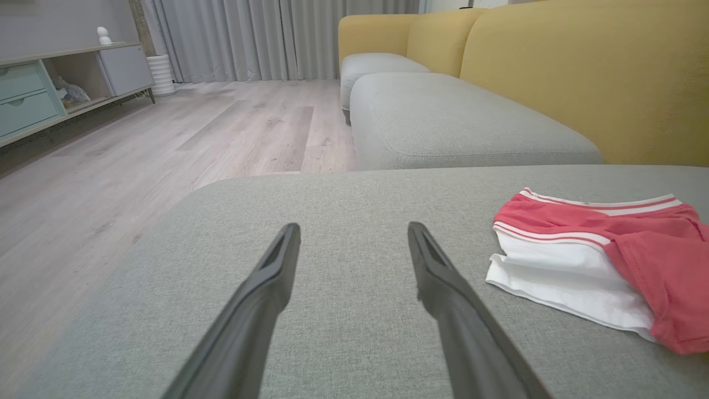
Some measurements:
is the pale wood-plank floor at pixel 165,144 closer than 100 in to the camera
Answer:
Yes.
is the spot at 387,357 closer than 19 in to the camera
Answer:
Yes.
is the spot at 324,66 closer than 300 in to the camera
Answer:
Yes.
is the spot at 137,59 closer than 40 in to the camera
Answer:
No.
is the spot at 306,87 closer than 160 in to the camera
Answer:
Yes.
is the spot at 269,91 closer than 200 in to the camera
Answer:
Yes.
